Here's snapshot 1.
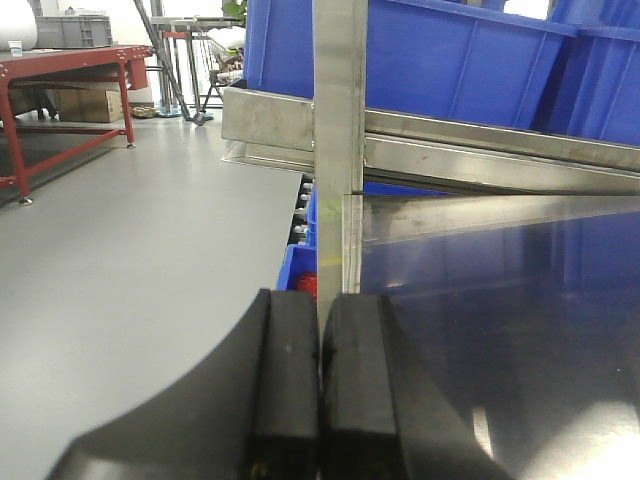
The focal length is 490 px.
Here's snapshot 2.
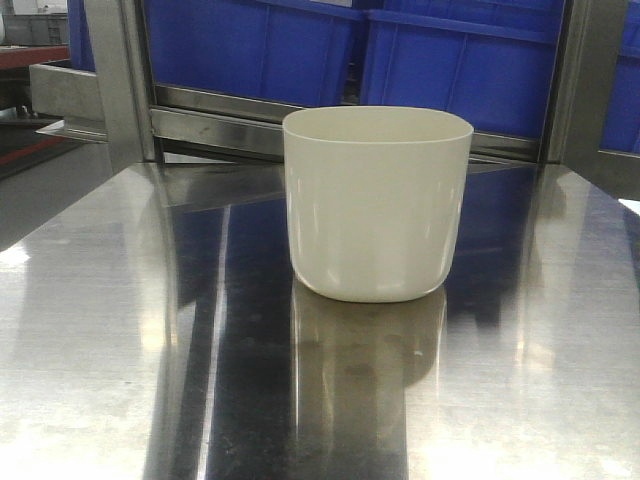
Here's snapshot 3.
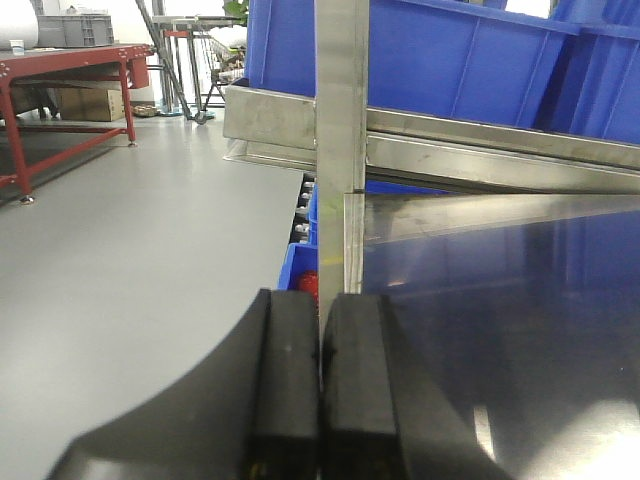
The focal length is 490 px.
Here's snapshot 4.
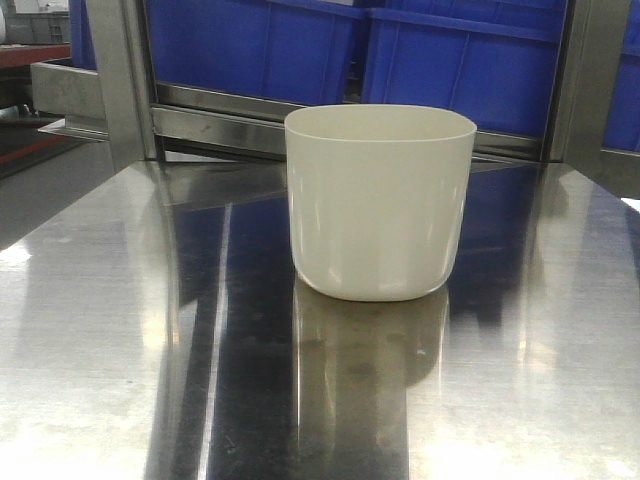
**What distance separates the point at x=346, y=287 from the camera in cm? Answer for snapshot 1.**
44.9

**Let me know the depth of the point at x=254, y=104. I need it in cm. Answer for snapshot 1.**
65.4

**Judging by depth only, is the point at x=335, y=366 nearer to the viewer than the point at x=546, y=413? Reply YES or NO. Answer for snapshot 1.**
YES

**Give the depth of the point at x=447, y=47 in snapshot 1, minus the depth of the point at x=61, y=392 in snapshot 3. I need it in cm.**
-52.6

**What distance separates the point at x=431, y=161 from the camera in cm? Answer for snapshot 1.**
63.5

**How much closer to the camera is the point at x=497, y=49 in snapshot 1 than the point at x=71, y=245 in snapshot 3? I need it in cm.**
133.0

